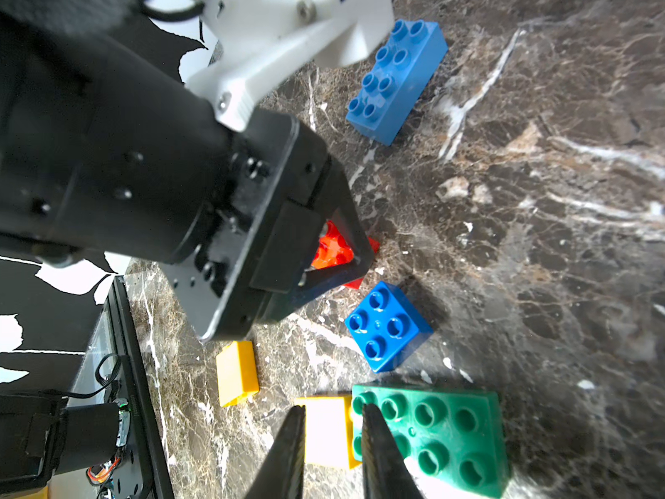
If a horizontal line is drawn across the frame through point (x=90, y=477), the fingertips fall above it.
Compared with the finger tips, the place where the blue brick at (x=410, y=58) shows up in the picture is higher.
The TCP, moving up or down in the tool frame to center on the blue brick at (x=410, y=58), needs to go 11.2 cm up.
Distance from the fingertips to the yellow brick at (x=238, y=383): 14.5 cm.
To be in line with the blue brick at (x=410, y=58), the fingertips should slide 4.6 cm right.
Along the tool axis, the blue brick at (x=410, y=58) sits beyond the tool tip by 13.4 cm.
